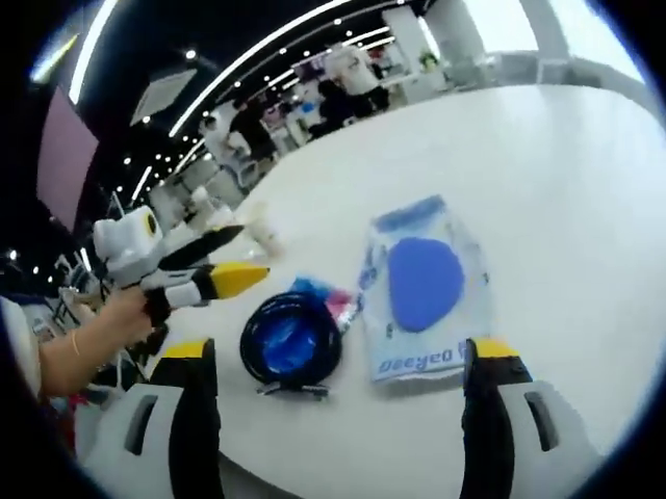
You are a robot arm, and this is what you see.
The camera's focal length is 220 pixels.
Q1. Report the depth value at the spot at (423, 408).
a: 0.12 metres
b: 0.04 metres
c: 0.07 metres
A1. a

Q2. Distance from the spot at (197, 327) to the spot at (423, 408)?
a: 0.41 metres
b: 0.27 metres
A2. a

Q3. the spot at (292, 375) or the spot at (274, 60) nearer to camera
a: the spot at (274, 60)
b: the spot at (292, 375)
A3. b

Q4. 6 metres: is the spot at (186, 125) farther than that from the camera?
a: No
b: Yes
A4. a

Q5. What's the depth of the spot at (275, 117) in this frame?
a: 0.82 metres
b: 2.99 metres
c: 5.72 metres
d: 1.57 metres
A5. b

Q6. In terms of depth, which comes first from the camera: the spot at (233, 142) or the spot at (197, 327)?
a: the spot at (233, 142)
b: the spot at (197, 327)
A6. b

